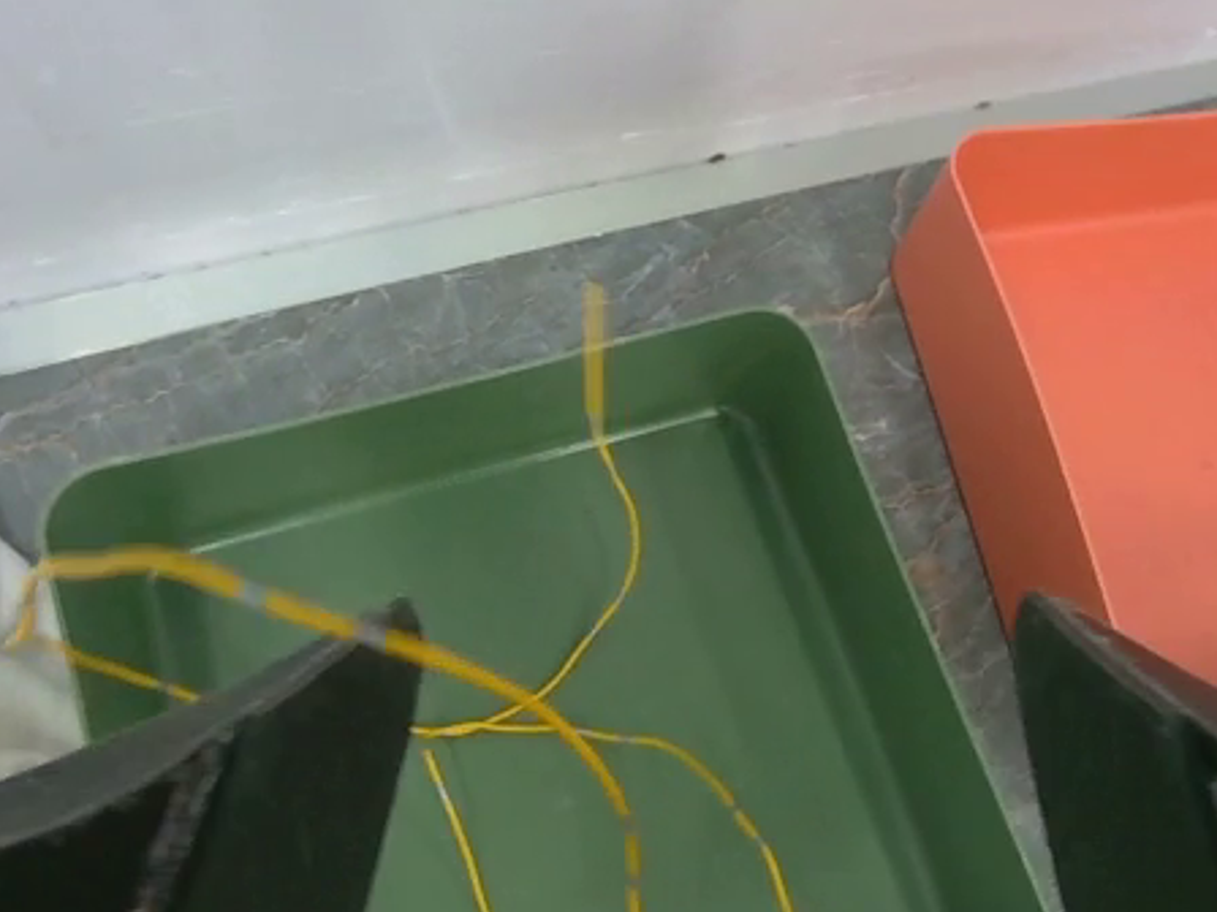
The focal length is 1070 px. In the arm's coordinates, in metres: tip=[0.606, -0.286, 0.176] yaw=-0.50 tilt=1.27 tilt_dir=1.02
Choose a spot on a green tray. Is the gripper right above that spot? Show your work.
Green tray: at (903, 652)
Spot straight below the gripper: (625, 765)
Error right in the image ≈ 0.066 m
Error up in the image ≈ 0.025 m
Image right, in the arm's axes = (cos(yaw), sin(yaw)) = (cos(-0.50), sin(-0.50)) = (0.878, -0.479)
Image up, in the arm's axes = (-sin(yaw), cos(yaw)) = (0.479, 0.878)
Move = error right · image right + error up · image up = 0.066 · (0.878, -0.479) + 0.025 · (0.479, 0.878) = (0.070, -0.010) m
Goal = tip + move = (0.606, -0.286) + (0.070, -0.010) = (0.676, -0.296) m
Distance to move = √(0.070² + (-0.010)²) = 0.071 m
Lined up (within 0.02 m)? 0.071 ≥ 0.02, so no
